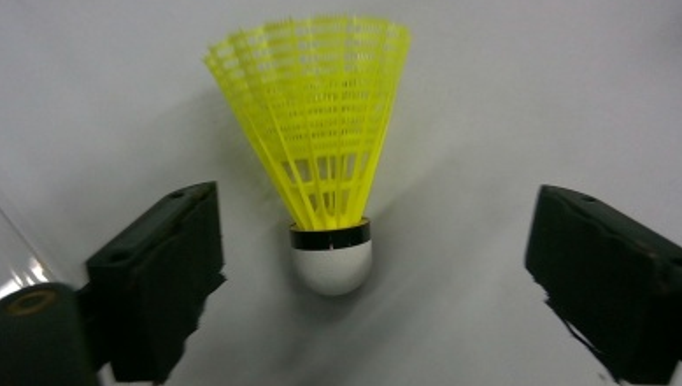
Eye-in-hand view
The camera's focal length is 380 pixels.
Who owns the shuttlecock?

Can't tell from the photo

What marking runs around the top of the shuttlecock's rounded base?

A dark band runs around the top of the base.

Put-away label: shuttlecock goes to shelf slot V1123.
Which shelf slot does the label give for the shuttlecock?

V1123

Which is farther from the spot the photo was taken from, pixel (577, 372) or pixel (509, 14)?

Comparing pixel (509, 14) and pixel (577, 372), the more distant object is pixel (509, 14).

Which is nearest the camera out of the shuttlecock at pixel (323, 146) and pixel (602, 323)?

Comparing the shuttlecock at pixel (323, 146) with pixel (602, 323), the nearer to the camera is pixel (602, 323).

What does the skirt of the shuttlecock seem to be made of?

Plastic mesh

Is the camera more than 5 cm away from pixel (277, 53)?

Yep

